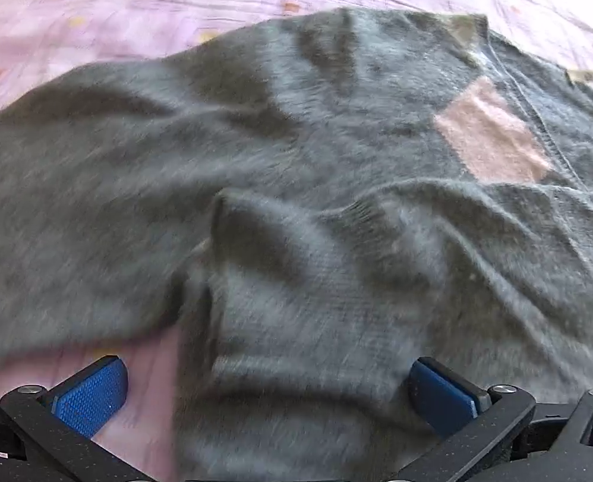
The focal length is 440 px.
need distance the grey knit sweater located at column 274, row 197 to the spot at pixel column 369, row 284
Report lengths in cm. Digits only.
5.7

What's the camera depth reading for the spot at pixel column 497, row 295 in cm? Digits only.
19.0

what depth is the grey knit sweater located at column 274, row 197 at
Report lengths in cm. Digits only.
19.8

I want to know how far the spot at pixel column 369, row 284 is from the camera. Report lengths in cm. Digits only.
18.6

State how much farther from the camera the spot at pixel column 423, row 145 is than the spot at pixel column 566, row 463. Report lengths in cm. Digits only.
16.5

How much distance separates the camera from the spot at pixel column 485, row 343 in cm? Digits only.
17.9

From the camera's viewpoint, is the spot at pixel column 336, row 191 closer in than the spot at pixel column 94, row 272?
no

